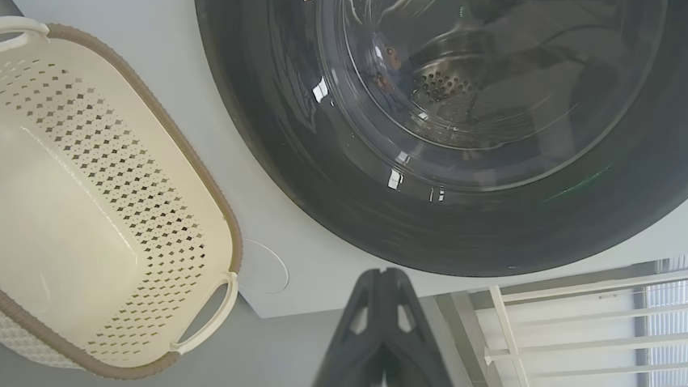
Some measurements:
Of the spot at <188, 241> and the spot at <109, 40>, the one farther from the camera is the spot at <188, 241>.
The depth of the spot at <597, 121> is 13.0 inches.
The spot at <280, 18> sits 13.6 inches from the camera.
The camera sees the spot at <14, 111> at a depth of 15.8 inches.
